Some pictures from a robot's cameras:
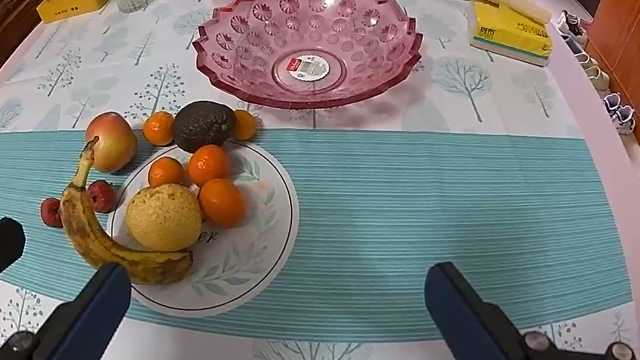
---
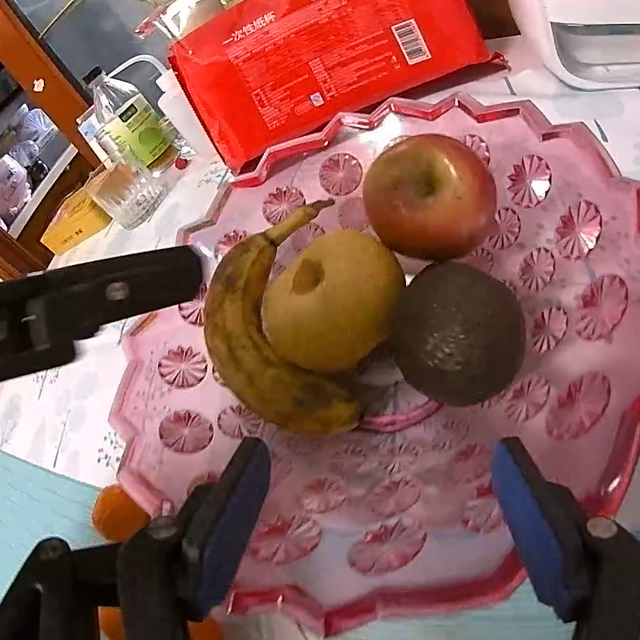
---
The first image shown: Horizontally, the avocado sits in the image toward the left.
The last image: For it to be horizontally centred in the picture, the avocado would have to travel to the left.
